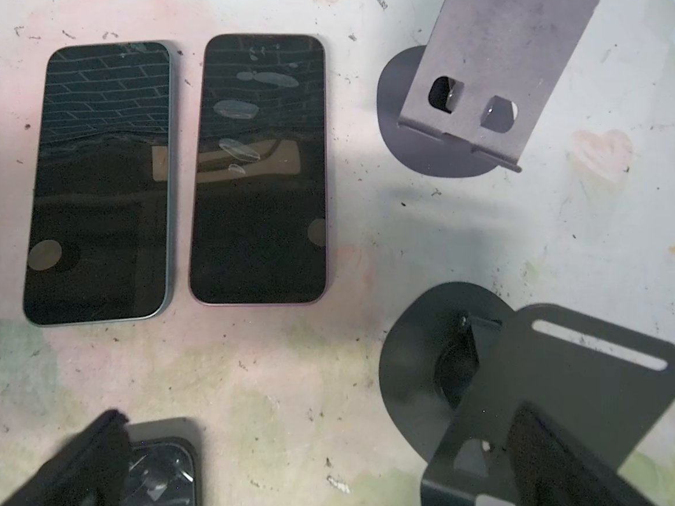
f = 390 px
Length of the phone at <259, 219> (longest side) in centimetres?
14.6 centimeters.
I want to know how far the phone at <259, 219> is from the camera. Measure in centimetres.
20.8 centimeters.
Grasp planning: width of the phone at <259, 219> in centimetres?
7.0 centimeters.
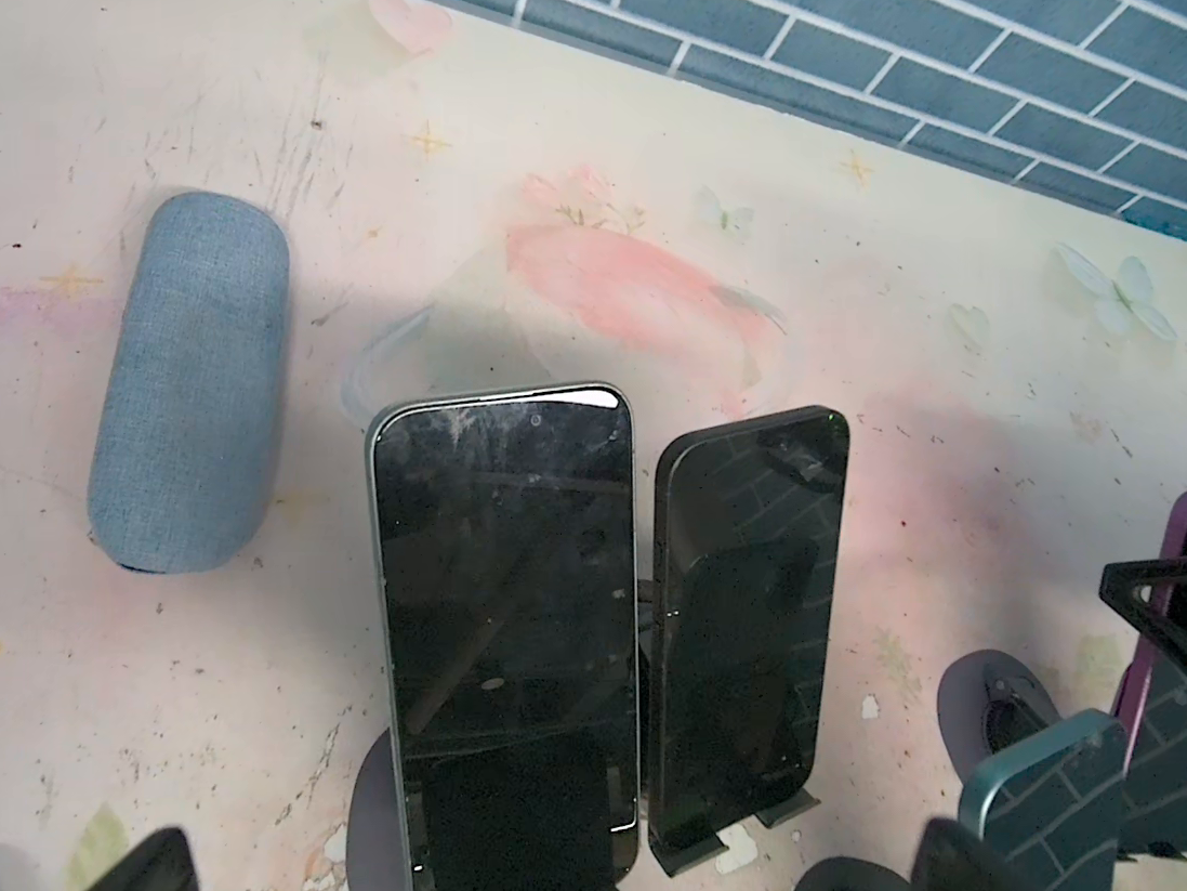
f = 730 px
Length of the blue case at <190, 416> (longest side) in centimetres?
15.8 centimeters.
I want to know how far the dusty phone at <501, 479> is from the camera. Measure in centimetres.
18.5 centimeters.
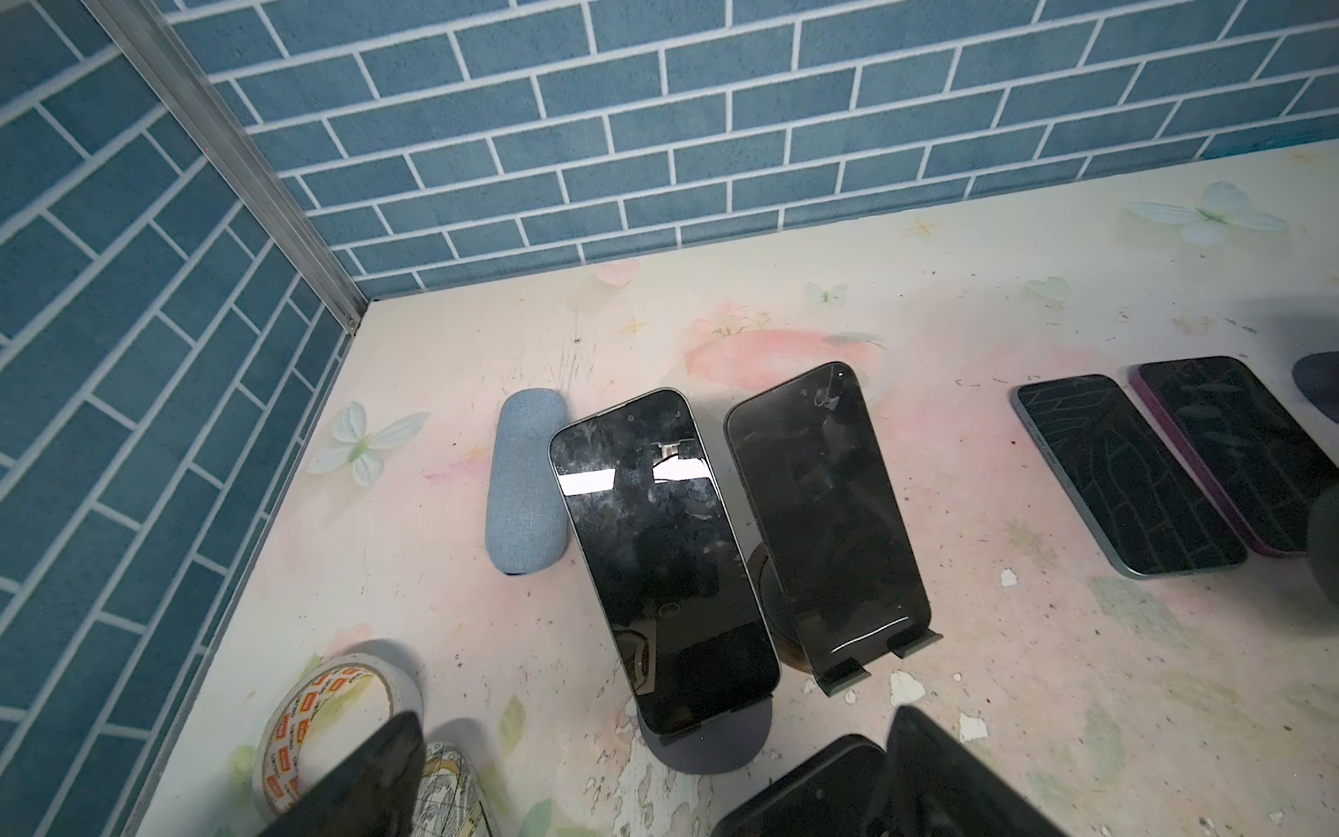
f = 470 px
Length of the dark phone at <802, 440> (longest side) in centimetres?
14.5 centimeters.
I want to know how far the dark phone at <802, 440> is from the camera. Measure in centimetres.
23.4 centimeters.
